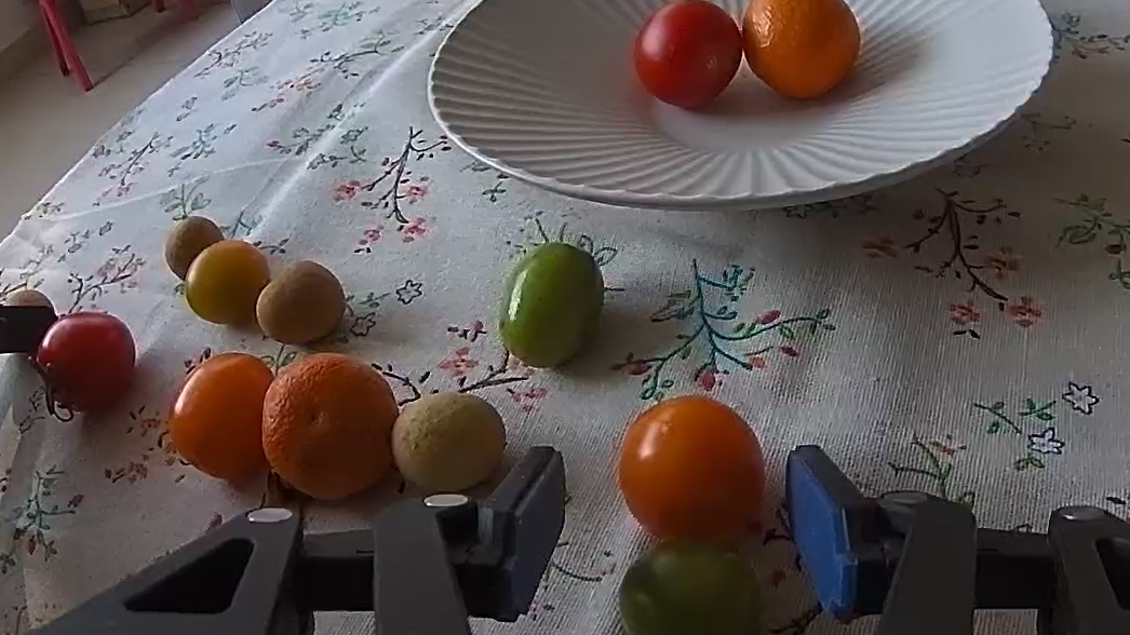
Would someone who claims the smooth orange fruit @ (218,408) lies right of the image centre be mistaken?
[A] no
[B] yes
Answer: B
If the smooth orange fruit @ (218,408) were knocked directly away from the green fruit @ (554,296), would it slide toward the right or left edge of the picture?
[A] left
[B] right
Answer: A
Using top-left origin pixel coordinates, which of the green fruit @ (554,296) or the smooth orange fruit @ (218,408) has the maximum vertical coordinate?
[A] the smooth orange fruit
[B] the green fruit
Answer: A
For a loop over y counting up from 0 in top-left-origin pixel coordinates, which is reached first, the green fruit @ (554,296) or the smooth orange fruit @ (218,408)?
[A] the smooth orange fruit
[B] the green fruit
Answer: B
